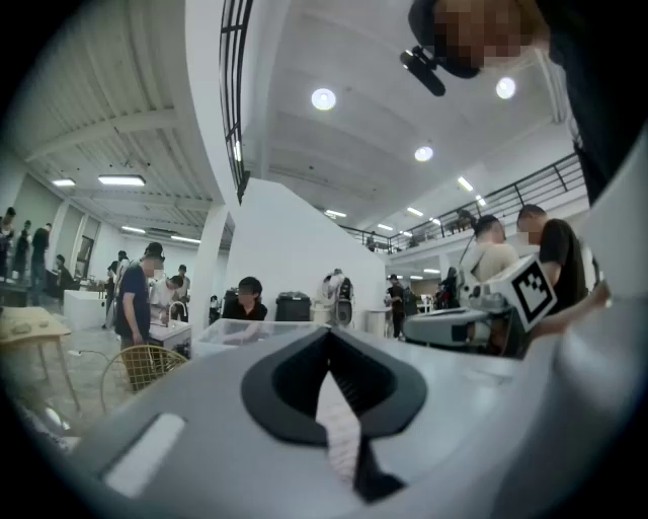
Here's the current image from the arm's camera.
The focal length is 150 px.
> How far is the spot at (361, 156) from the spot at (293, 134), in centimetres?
I get 266.9 cm.
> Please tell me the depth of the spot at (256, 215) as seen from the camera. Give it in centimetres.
Looks like 326.3 cm.
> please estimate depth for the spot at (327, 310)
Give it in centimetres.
Approximately 304.4 cm.
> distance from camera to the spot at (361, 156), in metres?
It's about 5.227 m away.
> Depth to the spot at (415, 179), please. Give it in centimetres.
Close to 574.6 cm.
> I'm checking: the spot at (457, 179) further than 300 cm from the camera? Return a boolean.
true
